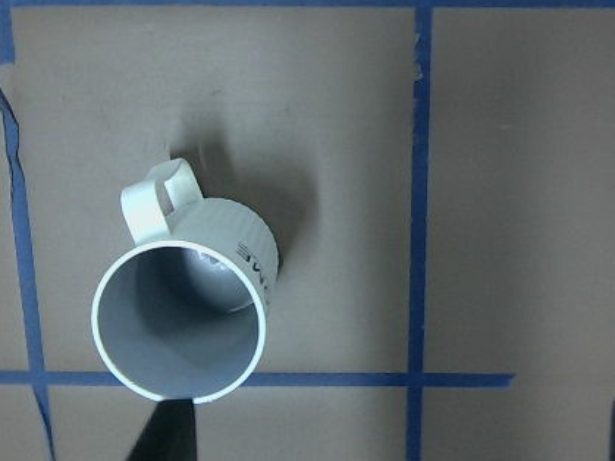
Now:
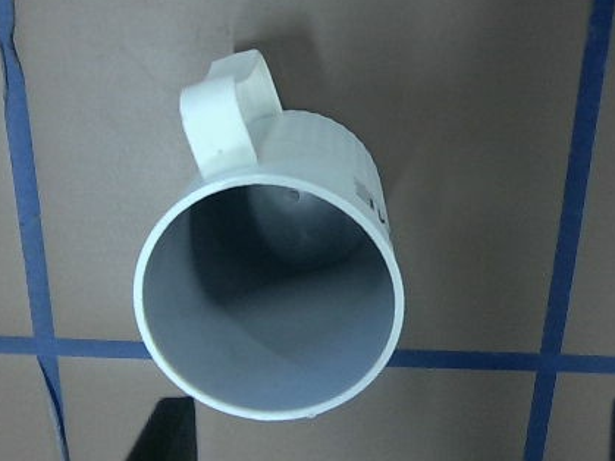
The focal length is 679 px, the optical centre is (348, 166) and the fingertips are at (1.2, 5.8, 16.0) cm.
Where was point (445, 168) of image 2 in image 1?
[325, 236]
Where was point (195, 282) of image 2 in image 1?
[139, 316]
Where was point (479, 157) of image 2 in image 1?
[348, 228]
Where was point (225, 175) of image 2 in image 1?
[148, 241]
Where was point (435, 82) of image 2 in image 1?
[311, 176]
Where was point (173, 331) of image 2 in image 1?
[122, 349]
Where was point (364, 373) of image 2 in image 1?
[242, 373]
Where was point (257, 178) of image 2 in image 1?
[174, 240]
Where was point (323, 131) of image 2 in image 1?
[228, 211]
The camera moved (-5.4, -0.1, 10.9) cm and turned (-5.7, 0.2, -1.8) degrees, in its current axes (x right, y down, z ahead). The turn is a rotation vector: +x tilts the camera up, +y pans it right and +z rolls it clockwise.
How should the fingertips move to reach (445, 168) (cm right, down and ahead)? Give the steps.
Same point in image 1: (325, 236)
Lens distortion: small
Without the rotation = (325, 236) rotated by (5.7, -0.2, 1.8) degrees = (322, 167)
Shift in x = 322 - 445 = -123 px
Pixels from centre = 322 - 348 = -26 px
Depth = (focal length * move right - pixels from centre * move ahead) / shift = (679 * (-5.4) - (-26) * 10.9) / (-123) = (-3666.6 - (-283.4)) / (-123) = -3383.2 / (-123) = 27.5 cm
Right of the camera = (x - centre x) * depth / focal length = (445 - 348) * 27.5 / 679 = 3.9 cm
Down from the camera = (y - centre y) * depth / focal length = (168 - 166) * 27.5 / 679 = 0.1 cm
From the fingertips = (right, down, depth) - fingertips = (3.9, 0.1, 27.5) - (1.2, 5.8, 16.0) = (2.7, -5.7, 11.5) cm
Between the fingers? no
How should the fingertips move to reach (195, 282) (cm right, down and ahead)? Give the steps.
Same point in image 1: (139, 316)
Lens distortion: small
Without the rotation = (139, 316) rotated by (5.7, -0.2, 1.8) degrees = (136, 240)
Shift in x = 136 - 195 = -59 px
Pixels from centre = 136 - 348 = -212 px
Depth = (focal length * move right - pixels from centre * move ahead) / shift = (679 * (-5.4) - (-212) * 10.9) / (-59) = (-3666.6 - (-2310.8)) / (-59) = -1355.8 / (-59) = 23.0 cm
Right of the camera = (x - centre x) * depth / focal length = (195 - 348) * 23.0 / 679 = -5.2 cm
Down from the camera = (y - centre y) * depth / focal length = (282 - 166) * 23.0 / 679 = 3.9 cm
From the fingertips = (right, down, depth) - fingertips = (-5.2, 3.9, 23.0) - (1.2, 5.8, 16.0) = (-6.4, -1.9, 7.0) cm
Between the fingers? no
